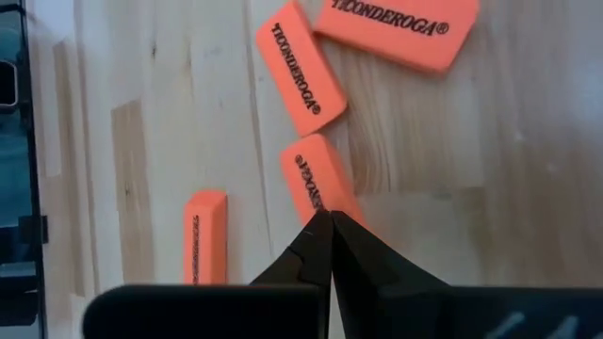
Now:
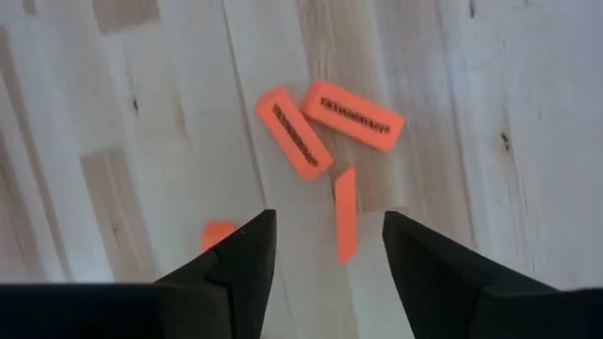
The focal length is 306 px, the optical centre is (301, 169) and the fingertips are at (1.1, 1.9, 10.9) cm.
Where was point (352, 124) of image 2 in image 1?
[381, 29]
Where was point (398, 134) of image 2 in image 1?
[464, 33]
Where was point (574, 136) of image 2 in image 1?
out of view
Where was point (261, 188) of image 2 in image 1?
[258, 146]
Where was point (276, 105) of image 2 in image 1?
[277, 24]
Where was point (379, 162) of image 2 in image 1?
[431, 96]
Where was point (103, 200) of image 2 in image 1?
[121, 157]
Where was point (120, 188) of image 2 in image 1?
[134, 145]
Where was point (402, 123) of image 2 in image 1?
[476, 14]
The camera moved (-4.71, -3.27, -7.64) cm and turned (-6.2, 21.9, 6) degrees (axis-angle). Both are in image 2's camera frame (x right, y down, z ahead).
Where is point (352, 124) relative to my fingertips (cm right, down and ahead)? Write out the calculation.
Same point in image 1: (381, 29)
Lens distortion: small
With the camera's turn undone = (381, 29) rotated by (6.2, -21.9, -6) degrees = (246, -12)
Shift in y = -12 - 124 = -136 px
Pixels from centre = -12 - 169 = -181 px
Depth = (focal length * move down - pixels from centre * move ahead) / shift = (306 * (-3.27) - (-181) * (-7.64)) / (-136) = (-1000.62 - 1382.84) / (-136) = -2383.46 / (-136) = 17.5 cm
Right of the camera = (x - centre x) * depth / focal length = (352 - 301) * 17.5 / 306 = 2.9 cm
Down from the camera = (y - centre y) * depth / focal length = (124 - 169) * 17.5 / 306 = -2.6 cm
From the fingertips = (right, down, depth) - fingertips = (2.9, -2.6, 17.5) - (1.1, 1.9, 10.9) = (1.8, -4.5, 6.6) cm
Between the fingers? no
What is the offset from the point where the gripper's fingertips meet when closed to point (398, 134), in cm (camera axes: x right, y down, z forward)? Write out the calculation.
Same point in image 1: (464, 33)
Lens distortion: small
With the camera's turn undone = (464, 33) rotated by (6.2, -21.9, -6) degrees = (324, -1)
Shift in y = -1 - 134 = -135 px
Pixels from centre = -1 - 169 = -170 px
Depth = (focal length * move down - pixels from centre * move ahead) / shift = (306 * (-3.27) - (-170) * (-7.64)) / (-135) = (-1000.62 - 1298.8) / (-135) = -2299.42 / (-135) = 17.0 cm
Right of the camera = (x - centre x) * depth / focal length = (398 - 301) * 17.0 / 306 = 5.4 cm
Down from the camera = (y - centre y) * depth / focal length = (134 - 169) * 17.0 / 306 = -1.9 cm
From the fingertips = (right, down, depth) - fingertips = (5.4, -1.9, 17.0) - (1.1, 1.9, 10.9) = (4.3, -3.8, 6.1) cm
Between the fingers? no
